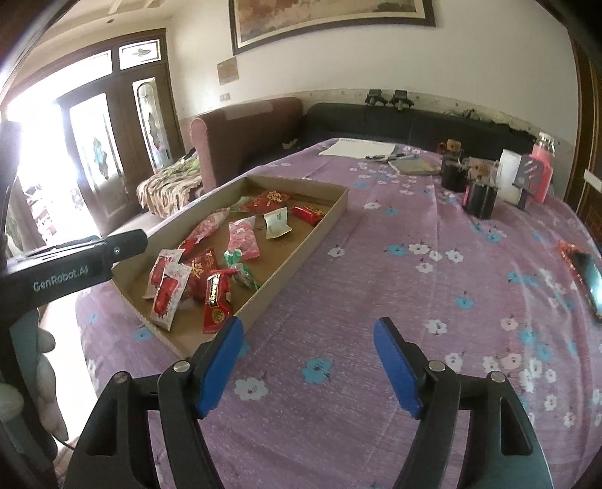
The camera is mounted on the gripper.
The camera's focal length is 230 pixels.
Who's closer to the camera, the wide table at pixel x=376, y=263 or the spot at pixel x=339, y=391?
the spot at pixel x=339, y=391

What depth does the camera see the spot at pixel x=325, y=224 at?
27.7 cm

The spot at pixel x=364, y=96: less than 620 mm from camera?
nope

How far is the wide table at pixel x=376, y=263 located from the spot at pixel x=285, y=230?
12.0 cm

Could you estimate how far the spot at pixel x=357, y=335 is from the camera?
18.6 cm

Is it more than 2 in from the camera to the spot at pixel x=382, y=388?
yep

